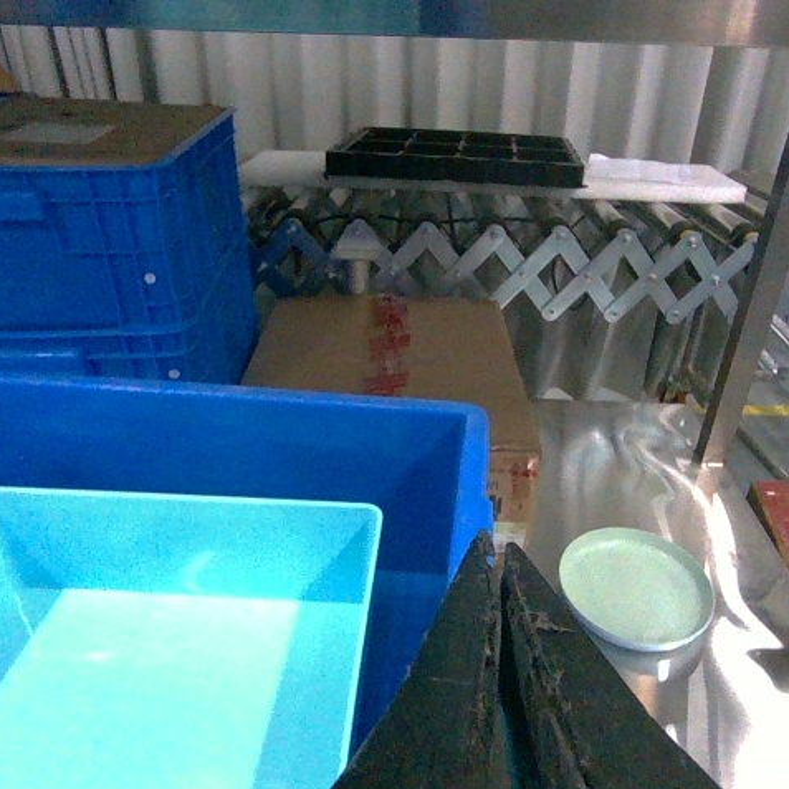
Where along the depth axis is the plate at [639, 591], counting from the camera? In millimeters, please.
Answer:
Around 816 mm.
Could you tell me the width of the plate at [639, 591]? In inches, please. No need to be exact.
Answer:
7 in
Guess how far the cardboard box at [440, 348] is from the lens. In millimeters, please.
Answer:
I'd estimate 974 mm.
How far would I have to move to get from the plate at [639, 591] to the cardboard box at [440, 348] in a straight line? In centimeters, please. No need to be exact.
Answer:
Approximately 43 cm.
